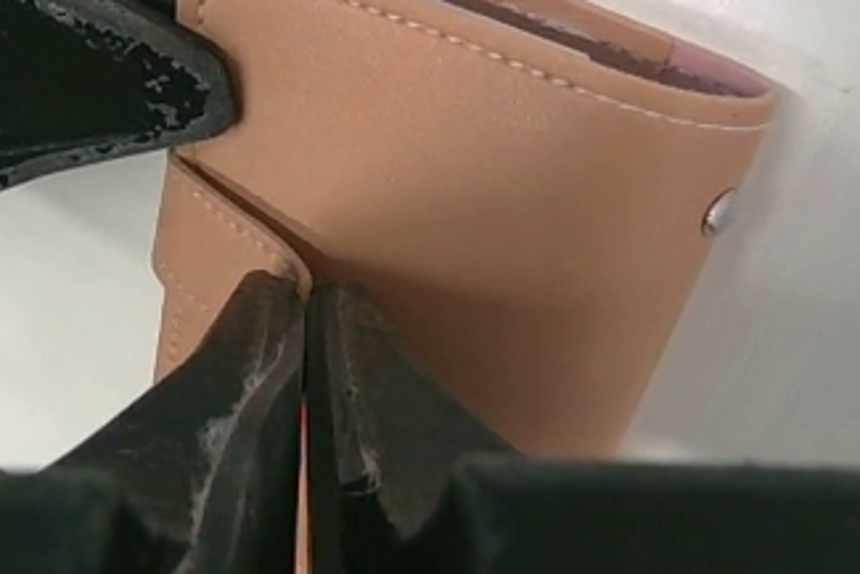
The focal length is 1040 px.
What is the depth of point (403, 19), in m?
0.136
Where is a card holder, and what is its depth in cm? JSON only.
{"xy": [464, 141], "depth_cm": 13.6}
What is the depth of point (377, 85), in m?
0.140
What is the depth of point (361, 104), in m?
0.142
